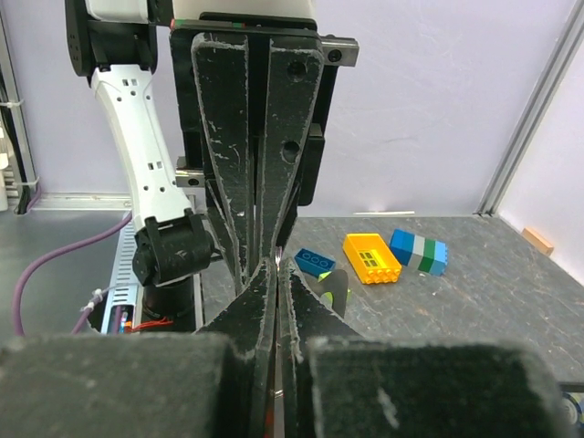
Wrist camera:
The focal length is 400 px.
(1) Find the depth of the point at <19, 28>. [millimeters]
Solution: 577 millimeters
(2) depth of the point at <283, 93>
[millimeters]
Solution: 157 millimeters
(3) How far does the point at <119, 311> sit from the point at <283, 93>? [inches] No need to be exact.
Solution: 18 inches
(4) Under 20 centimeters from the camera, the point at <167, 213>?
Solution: No
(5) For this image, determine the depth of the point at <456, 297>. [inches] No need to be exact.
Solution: 26 inches
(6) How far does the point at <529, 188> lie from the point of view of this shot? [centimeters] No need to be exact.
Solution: 90 centimeters
